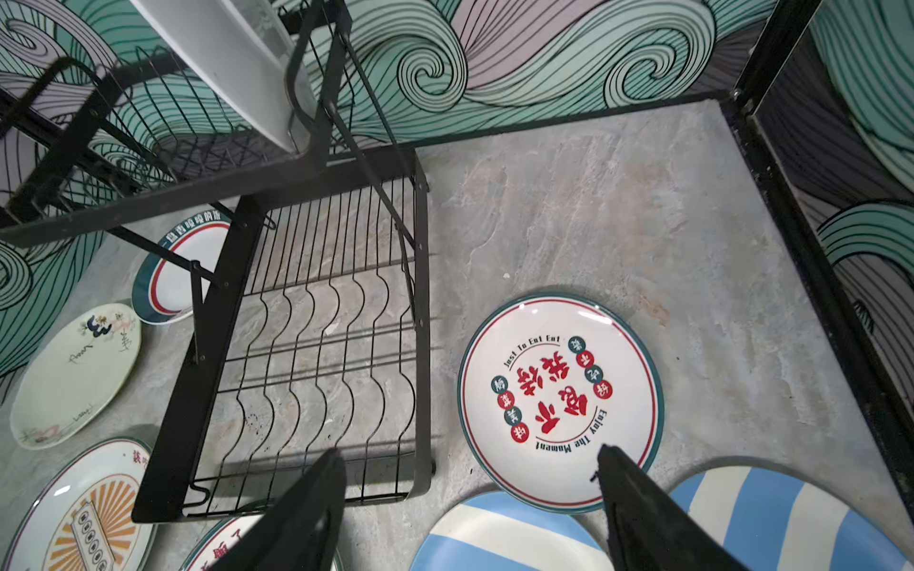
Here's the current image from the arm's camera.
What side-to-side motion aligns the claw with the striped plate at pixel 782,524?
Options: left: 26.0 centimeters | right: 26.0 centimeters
right: 26.0 centimeters
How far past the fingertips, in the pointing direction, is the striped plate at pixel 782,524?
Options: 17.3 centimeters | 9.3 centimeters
9.3 centimeters
